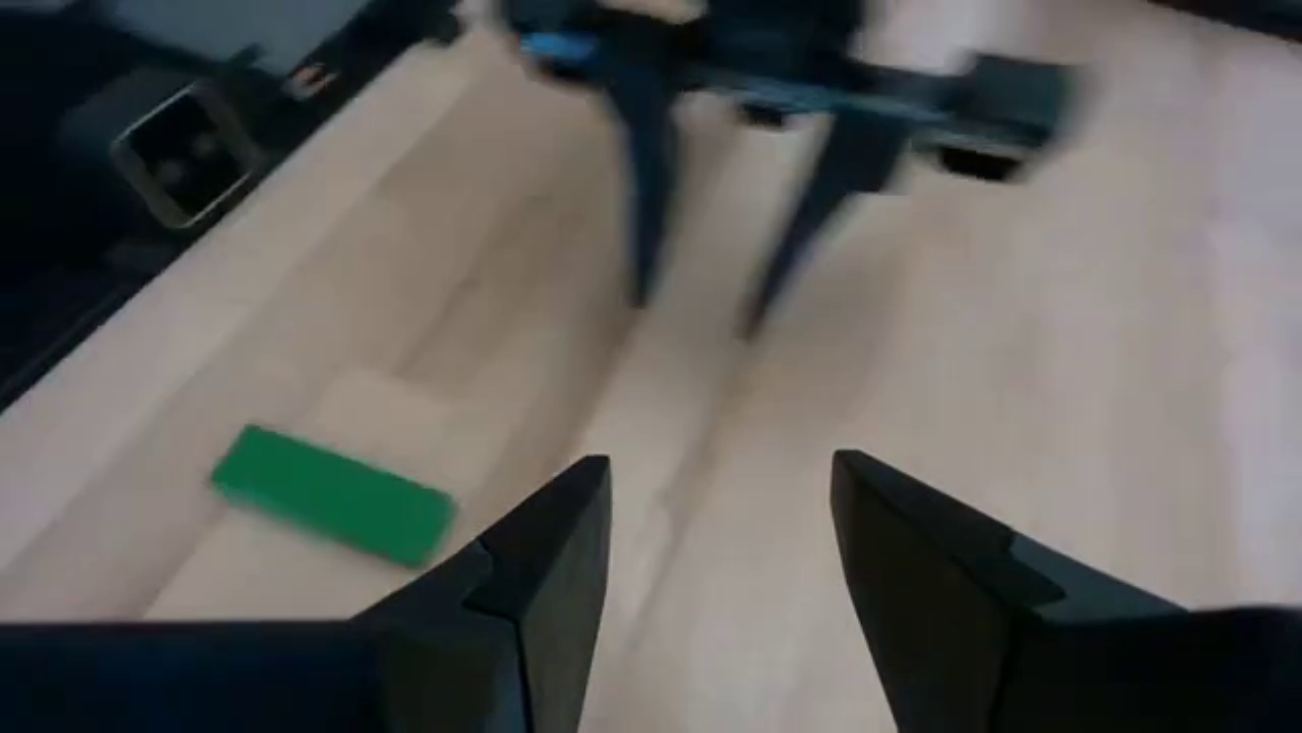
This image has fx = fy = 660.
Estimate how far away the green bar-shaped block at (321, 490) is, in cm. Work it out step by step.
True size: about 7.2 cm
Endpoints: (227, 456), (443, 536)
Size in pixels = sqrt((443 - 227)^2 + (536 - 456)^2) = 230 px
Distance = focal length * true size / size in pixels = 660 * 7.2 / 230 = 20.7 cm
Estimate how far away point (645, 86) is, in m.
0.204
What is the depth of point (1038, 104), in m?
0.177
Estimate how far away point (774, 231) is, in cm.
30.5
